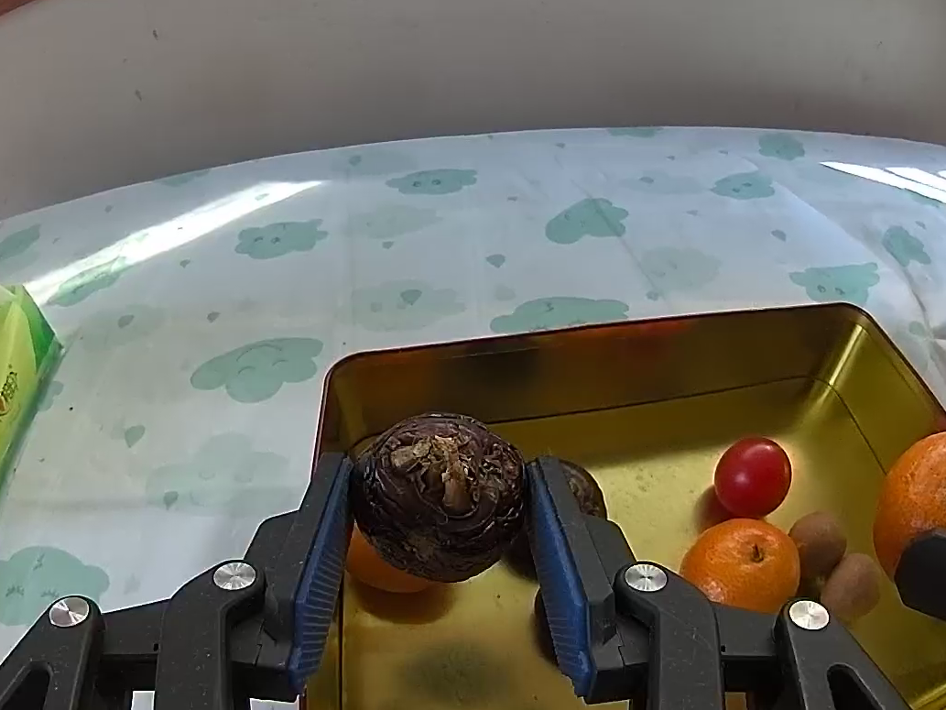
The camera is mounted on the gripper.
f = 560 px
Does nudging the red tomato at [753, 473] on its left side, as the camera sees it, move it farther or closer, relative to the dark round fruit at [437, 497]?
farther
When the dark round fruit at [437, 497] is spotted before the red tomato at [753, 473] during a straight side-to-side glance across the photo, toward which side, right or left, is the glance moving?
right
